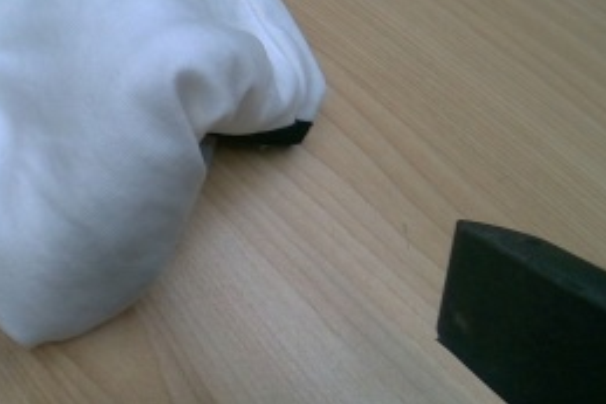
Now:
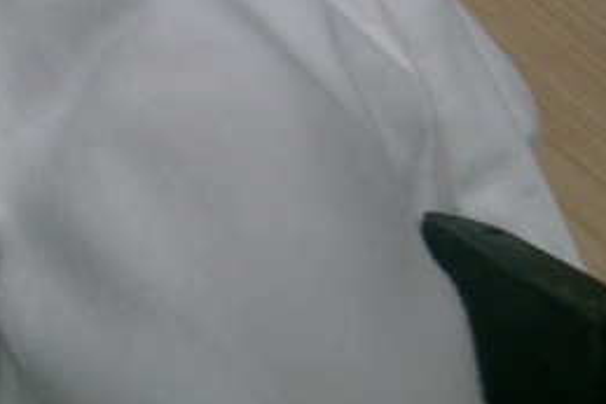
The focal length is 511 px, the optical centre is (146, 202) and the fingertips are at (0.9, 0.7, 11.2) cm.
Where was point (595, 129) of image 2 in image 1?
[338, 37]
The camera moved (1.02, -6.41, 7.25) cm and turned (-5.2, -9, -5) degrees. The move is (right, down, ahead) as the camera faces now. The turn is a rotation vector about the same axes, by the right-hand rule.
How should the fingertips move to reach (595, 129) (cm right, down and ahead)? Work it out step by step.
In image 1: (338, 37)
Lens distortion: small
Without the rotation = (338, 37) rotated by (5.2, 9, 5) degrees = (463, -8)
Disparity in y = -8 - 129 = -137 px
Pixels from centre = -8 - 202 = -210 px
Depth = (focal length * move down - pixels from centre * move ahead) / disparity = (511 * (-6.41) - (-210) * 7.25) / (-137) = (-3275.51 - (-1522.5)) / (-137) = -1753.01 / (-137) = 12.8 cm
Right of the camera ~ 11.4 cm
Down from the camera ~ -1.9 cm
From the fingertips = (right, down, depth) - fingertips = (11.4, -1.9, 12.8) - (0.9, 0.7, 11.2) = (10.5, -2.6, 1.6) cm
Would closing now pinch that exact spot? no
